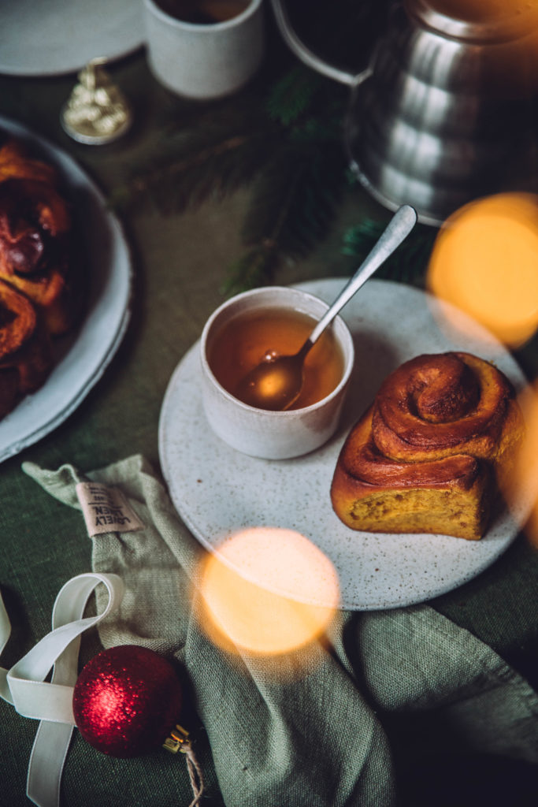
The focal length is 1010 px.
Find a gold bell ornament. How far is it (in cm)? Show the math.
Pixel: (96, 107)
Edge pixels: (95, 58), (97, 144)
Span in the image = √((97 − 95)² + (144 − 58)²) = 86 px
Actual span ≈ 5.9 cm
Depth = focal length × actual span ÷ span in the image = 1010 × 5.9 ÷ 86 = 69.3 cm
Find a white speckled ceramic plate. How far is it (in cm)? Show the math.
Pixel: (307, 479)
Edge pixels: (162, 466), (507, 515)
Span in the image = √((507 − 162)² + (515 − 466)²) = 348 px
Actual span ≈ 19.3 cm
Depth = focal length × actual span ÷ span in the image = 1010 × 19.3 ÷ 348 = 56.0 cm
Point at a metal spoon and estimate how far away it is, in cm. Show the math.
Pixel: (290, 370)
Edge pixels: (253, 405), (413, 210)
Span in the image = √((413 − 253)² + (405 − 210)²) = 252 px
Actual span ≈ 13.9 cm
Depth = focal length × actual span ÷ span in the image = 1010 × 13.9 ÷ 252 = 55.7 cm
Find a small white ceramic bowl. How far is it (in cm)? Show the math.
Pixel: (263, 422)
Edge pixels: (271, 288), (272, 459)
Span in the image = √((272 − 271)² + (459 − 288)²) = 171 px
Actual span ≈ 9.2 cm
Depth = focal length × actual span ÷ span in the image = 1010 × 9.2 ÷ 171 = 54.3 cm
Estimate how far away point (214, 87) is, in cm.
67.2
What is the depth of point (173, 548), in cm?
55.2
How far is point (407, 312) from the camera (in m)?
0.61
